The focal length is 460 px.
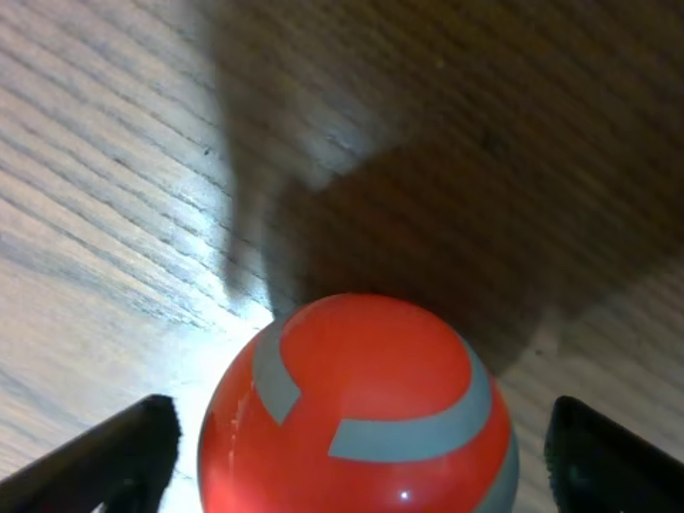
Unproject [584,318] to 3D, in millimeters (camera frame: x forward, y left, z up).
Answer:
(104, -56, -14)

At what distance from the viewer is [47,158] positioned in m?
0.103

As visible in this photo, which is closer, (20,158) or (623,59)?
(623,59)

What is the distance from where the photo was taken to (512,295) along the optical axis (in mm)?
104

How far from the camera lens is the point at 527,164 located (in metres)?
0.089

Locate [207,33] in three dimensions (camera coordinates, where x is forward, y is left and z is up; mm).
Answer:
(85, 25, 41)

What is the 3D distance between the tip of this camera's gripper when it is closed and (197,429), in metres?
0.070

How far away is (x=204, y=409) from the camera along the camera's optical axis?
13.9cm

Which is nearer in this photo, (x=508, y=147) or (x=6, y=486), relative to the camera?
(x=6, y=486)

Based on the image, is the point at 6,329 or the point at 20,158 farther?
the point at 6,329

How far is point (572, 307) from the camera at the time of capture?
103 millimetres

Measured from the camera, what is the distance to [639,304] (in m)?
0.101

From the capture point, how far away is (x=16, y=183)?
10.8cm

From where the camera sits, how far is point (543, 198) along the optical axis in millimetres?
92

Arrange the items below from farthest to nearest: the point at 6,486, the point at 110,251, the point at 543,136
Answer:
1. the point at 110,251
2. the point at 543,136
3. the point at 6,486

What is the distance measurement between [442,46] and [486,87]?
11 millimetres

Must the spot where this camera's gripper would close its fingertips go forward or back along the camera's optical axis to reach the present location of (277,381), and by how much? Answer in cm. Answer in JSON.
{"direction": "back", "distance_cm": 2.2}

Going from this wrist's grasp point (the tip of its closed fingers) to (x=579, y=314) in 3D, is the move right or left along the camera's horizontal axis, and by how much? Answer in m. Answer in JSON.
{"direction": "right", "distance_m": 0.052}

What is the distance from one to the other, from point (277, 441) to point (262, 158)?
5.5 cm

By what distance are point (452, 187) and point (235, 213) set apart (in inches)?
1.86

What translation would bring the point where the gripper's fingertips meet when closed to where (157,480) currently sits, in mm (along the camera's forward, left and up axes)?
(0, 40, -12)

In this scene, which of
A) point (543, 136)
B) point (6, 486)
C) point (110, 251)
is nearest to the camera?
point (6, 486)

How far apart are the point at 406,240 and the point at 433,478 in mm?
50

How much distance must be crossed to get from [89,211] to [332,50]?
6.8cm

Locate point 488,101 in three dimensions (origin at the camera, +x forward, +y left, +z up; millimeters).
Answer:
(84, -27, 28)

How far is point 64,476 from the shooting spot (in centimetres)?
6.8

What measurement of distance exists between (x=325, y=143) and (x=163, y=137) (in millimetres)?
34
